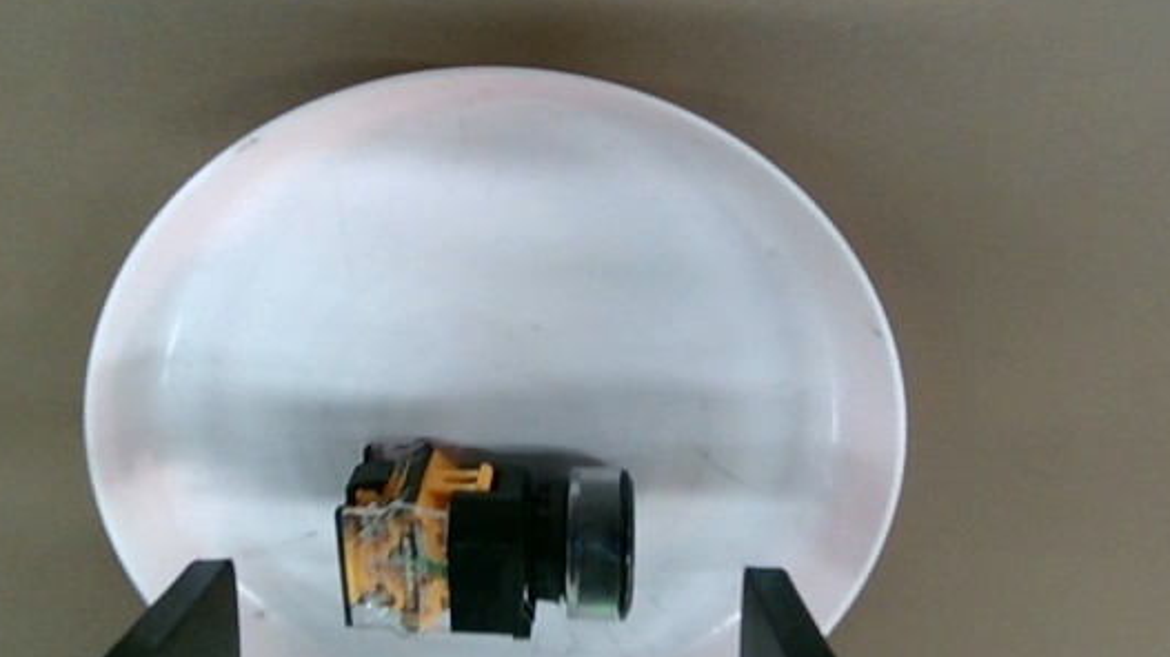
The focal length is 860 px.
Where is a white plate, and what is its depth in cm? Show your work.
Pixel: (496, 258)
Edge pixels: (87, 421), (902, 421)
Apparent span = 902 − 87 = 815 px
Physical span ≈ 18.1 cm
Distance from the camera = focal length × physical span ÷ apparent span = 860 × 18.1 ÷ 815 = 19.1 cm
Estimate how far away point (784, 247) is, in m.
0.189
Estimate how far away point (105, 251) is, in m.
0.198
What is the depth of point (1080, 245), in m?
0.198
